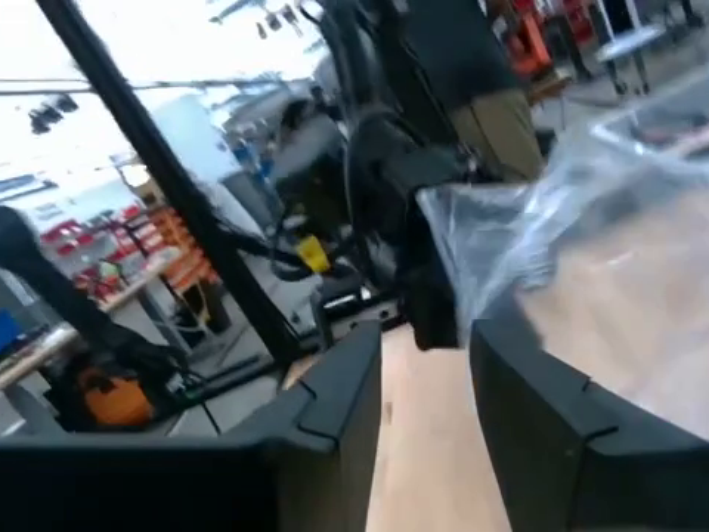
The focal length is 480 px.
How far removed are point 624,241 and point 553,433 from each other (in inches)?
22.66

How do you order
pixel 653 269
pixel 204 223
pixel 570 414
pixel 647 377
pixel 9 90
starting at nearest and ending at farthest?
pixel 570 414 → pixel 647 377 → pixel 653 269 → pixel 204 223 → pixel 9 90

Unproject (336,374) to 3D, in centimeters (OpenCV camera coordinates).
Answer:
(-0.3, 1.7, 7.7)

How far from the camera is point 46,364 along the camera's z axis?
2.874 metres

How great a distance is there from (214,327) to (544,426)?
4.270 m

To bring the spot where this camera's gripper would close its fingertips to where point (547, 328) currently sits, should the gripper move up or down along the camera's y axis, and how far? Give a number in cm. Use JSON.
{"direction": "down", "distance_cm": 4.8}

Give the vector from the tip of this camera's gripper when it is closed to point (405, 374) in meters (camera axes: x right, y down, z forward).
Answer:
(0.044, 0.109, 0.452)

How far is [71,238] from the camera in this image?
396.5 centimetres

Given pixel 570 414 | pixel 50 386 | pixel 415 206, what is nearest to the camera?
pixel 570 414

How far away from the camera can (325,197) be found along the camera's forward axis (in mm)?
341

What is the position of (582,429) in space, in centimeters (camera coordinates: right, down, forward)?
(2.9, 2.1, 6.0)

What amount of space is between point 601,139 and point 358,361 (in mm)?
462

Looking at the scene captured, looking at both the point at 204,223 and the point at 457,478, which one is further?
the point at 204,223

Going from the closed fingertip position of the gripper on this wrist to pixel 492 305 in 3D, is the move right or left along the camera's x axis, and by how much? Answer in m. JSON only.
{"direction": "right", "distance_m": 0.066}

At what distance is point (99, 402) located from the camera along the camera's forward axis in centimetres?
315.6

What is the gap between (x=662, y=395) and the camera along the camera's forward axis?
1.112 feet

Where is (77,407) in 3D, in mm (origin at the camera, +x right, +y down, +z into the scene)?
(-1732, 885, 3087)

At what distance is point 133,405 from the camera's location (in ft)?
10.567

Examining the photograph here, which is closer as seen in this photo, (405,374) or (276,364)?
(405,374)

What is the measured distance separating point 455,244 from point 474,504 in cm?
19.5

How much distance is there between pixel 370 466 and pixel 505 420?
27mm

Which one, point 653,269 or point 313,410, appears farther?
point 653,269

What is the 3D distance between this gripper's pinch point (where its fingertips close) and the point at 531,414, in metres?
0.038

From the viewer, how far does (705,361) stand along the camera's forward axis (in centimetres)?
34.4

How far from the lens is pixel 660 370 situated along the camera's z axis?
36.0cm

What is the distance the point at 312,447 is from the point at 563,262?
23.73 inches

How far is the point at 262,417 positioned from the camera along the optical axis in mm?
65
